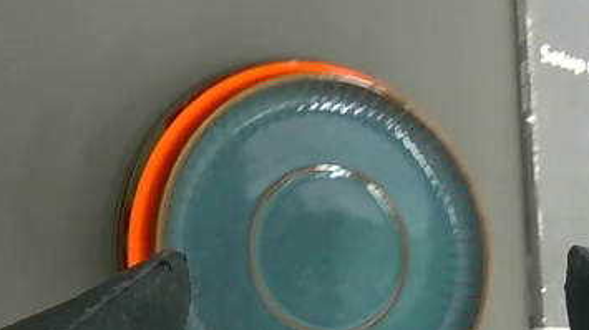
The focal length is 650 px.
Which side of the fingers is the orange plate at column 183, row 126 on, and how far over (meters)? Answer in a sentence. It's 0.069 m to the left.
Which side of the fingers is the teal plate at column 322, row 214 on, and how far over (meters)? Answer in a sentence. It's 0.021 m to the left.
How far must the jaws travel forward to reach the level of the orange plate at column 183, row 126 (meters)? Tell me briefly. 0.083 m or so.
By how much should the gripper move forward to bring its tips level with the teal plate at column 322, row 214 (meters)? Answer in a sentence. That'd be 0.077 m.
